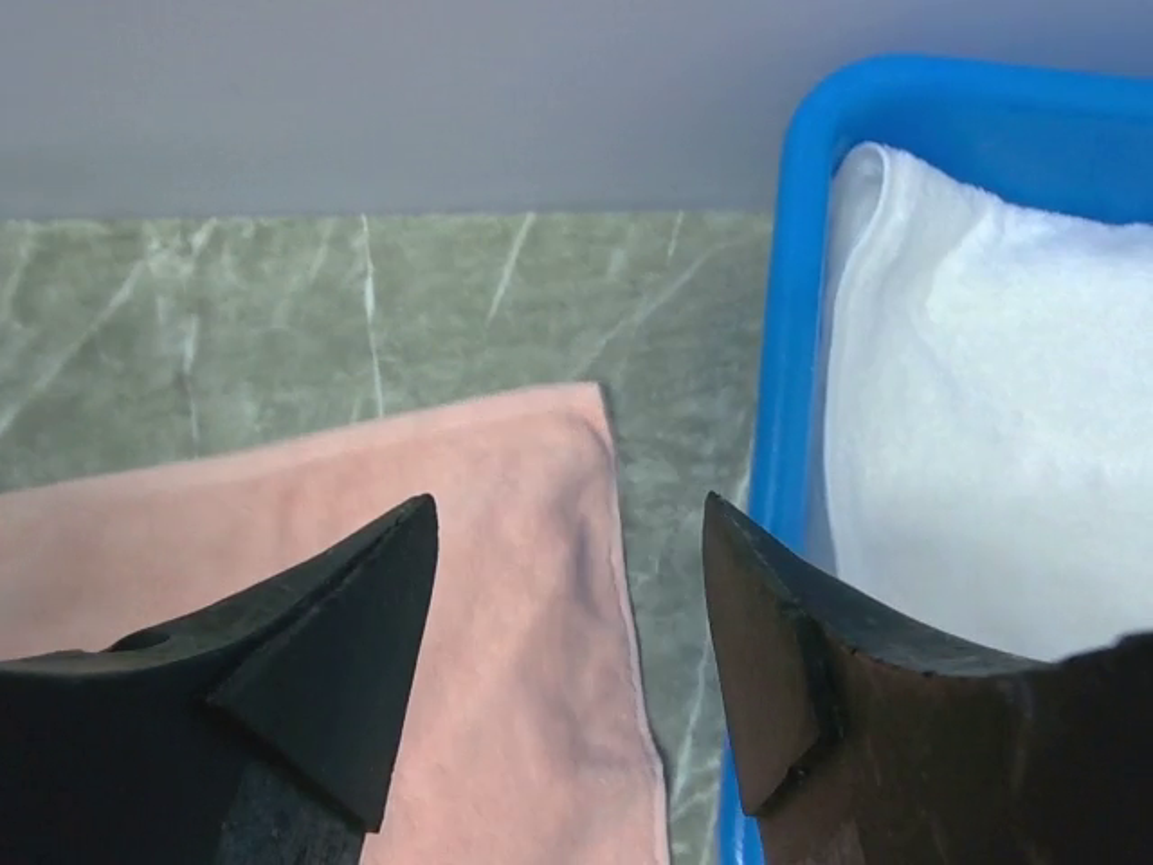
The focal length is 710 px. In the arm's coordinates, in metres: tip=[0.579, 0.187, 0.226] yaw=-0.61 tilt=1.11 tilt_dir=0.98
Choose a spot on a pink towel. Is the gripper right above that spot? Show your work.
Pink towel: pixel (526, 764)
Where the gripper would land: (606, 561)
Offset right in the image ≈ -0.038 m
Offset up in the image ≈ -0.094 m
Image right, in the arm's axes = (cos(yaw), sin(yaw)) = (cos(-0.61), sin(-0.61)) = (0.820, -0.573)
Image up, in the arm's axes = (-sin(yaw), cos(yaw)) = (0.573, 0.820)
Move = offset right × image right + offset up × image up = -0.038 × (0.820, -0.573) + (-0.094) × (0.573, 0.820) = (-0.085, -0.055) m
Goal = tip + move = (0.579, 0.187) + (-0.085, -0.055) = (0.494, 0.132) m
Length of the move = √((-0.085)² + (-0.055)²) = 0.101 m
Lined up (within 0.02 m)? 0.101 ≥ 0.02, so no
